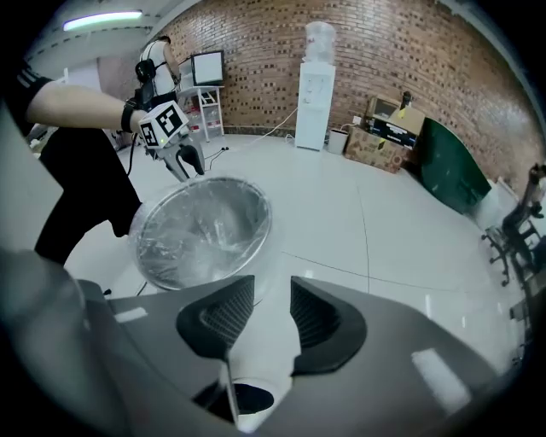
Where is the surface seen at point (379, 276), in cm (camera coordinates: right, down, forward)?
(41.2, 24.1, 38.8)

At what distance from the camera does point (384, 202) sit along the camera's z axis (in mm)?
690

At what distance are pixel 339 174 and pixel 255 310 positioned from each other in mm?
1006

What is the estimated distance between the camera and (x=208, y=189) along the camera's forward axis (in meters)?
0.284

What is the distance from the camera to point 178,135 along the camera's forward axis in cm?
22.4

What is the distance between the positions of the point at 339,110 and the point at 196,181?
5.662 feet

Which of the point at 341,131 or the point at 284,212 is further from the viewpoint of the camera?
the point at 341,131

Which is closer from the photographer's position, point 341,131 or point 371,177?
point 371,177

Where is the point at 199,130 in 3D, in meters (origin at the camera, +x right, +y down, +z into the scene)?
(-1.077, -1.227, 1.532)

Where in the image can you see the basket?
(200,230)

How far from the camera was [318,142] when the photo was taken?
118.2 cm

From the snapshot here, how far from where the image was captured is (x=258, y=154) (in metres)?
1.137

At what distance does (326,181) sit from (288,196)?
32.8cm

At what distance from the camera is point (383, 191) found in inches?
30.66

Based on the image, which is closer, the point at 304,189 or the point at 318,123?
the point at 304,189

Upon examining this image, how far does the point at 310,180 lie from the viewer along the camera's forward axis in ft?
2.712

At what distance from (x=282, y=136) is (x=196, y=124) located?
1273 mm

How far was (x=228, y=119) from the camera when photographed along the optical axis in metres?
1.699
